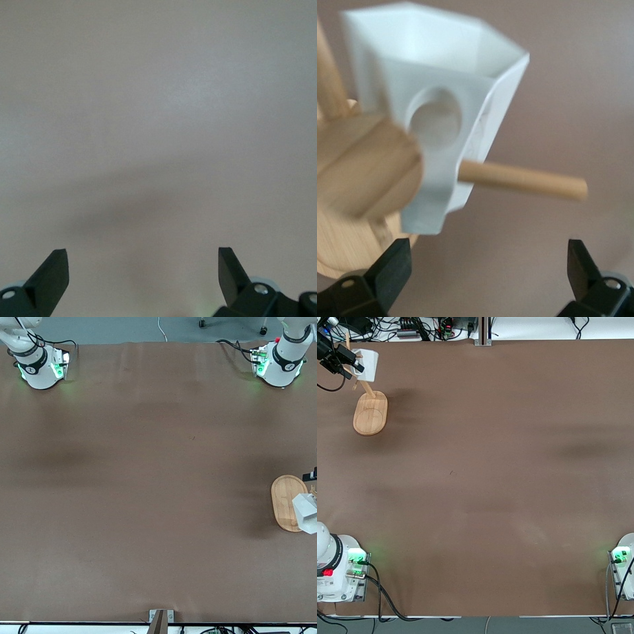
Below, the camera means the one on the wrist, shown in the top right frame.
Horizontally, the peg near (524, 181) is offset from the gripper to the right.
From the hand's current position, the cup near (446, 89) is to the left.
